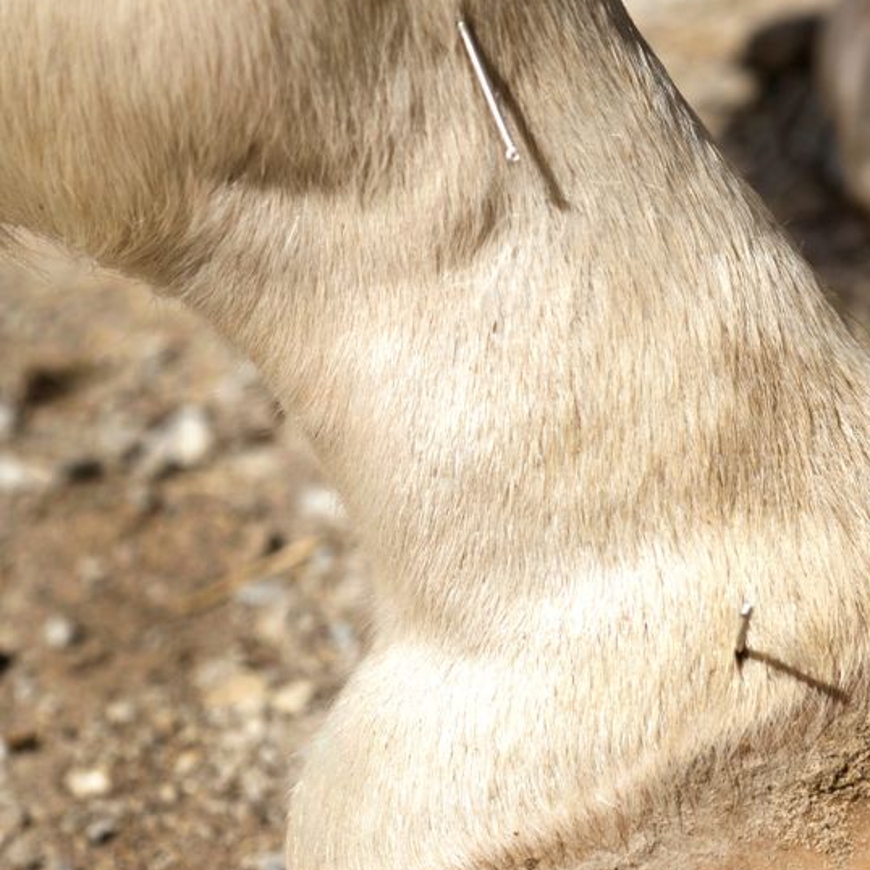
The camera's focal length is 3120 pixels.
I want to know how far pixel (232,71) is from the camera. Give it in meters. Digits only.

0.41

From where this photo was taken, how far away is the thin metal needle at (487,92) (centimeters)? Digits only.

42

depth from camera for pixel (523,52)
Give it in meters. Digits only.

0.43

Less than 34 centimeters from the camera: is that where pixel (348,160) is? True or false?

false

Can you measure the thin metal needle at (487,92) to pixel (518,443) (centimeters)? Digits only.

5

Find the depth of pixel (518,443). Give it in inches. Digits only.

17

